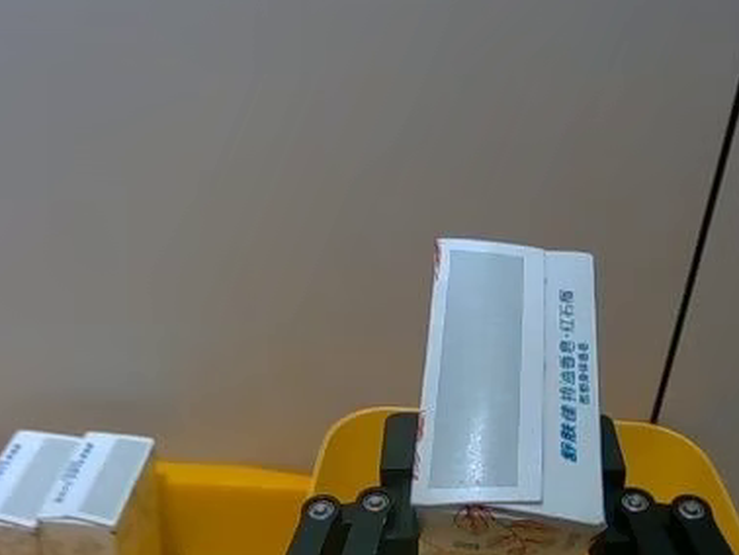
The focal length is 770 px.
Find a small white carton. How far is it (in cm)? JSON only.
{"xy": [509, 448], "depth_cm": 14.4}
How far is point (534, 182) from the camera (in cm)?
35.0
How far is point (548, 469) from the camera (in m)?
0.143
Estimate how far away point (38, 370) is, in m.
0.403
